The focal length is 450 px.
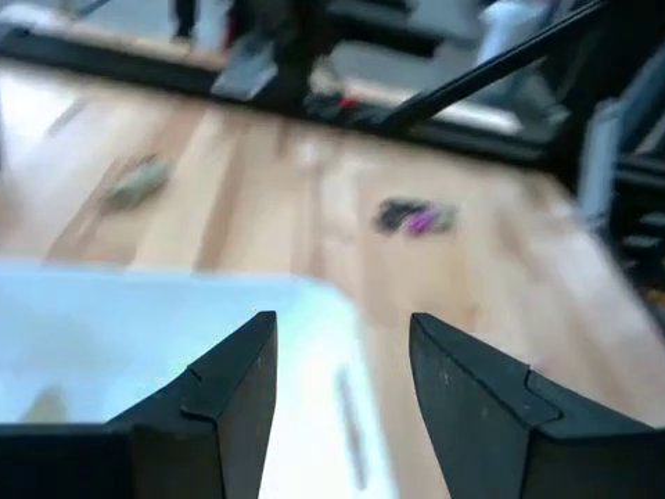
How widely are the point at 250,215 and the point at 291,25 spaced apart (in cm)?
21.9

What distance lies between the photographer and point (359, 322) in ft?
1.089

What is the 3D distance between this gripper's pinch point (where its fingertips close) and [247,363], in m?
0.039

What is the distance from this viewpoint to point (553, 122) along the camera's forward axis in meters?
0.594

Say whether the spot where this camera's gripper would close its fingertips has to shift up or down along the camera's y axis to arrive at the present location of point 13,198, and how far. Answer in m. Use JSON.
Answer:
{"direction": "up", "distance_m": 0.060}

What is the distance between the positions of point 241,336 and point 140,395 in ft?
0.625

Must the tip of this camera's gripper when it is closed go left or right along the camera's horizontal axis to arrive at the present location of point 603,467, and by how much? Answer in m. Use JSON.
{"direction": "right", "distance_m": 0.025}

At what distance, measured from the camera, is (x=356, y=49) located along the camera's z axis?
82.4 cm

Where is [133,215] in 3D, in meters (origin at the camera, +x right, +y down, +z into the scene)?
(-0.162, -0.028, 0.355)

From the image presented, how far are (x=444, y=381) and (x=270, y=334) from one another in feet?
0.114

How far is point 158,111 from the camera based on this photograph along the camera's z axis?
1.594ft

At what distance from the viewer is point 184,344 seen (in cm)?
24.2

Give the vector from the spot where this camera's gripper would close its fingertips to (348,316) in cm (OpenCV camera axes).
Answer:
(0.4, 1.3, 11.0)

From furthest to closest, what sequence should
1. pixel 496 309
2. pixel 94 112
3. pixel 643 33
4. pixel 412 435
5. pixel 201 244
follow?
pixel 643 33 → pixel 94 112 → pixel 496 309 → pixel 201 244 → pixel 412 435

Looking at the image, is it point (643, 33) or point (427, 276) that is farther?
point (643, 33)

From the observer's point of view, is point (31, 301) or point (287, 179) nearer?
point (31, 301)

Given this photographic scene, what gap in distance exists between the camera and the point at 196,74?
548mm

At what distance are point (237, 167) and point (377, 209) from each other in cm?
14.5

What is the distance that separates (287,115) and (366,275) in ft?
0.867

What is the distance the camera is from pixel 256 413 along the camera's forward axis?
78 mm

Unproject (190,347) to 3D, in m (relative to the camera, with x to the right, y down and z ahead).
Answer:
(-0.079, 0.054, 0.245)

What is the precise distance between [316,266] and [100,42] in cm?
44.3

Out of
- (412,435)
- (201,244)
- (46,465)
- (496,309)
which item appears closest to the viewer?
(46,465)

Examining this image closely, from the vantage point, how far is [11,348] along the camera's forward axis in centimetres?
21.6

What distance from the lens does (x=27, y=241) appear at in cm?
30.8

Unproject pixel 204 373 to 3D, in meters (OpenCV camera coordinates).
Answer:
(-0.021, 0.020, 0.071)

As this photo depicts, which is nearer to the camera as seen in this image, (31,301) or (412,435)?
(31,301)
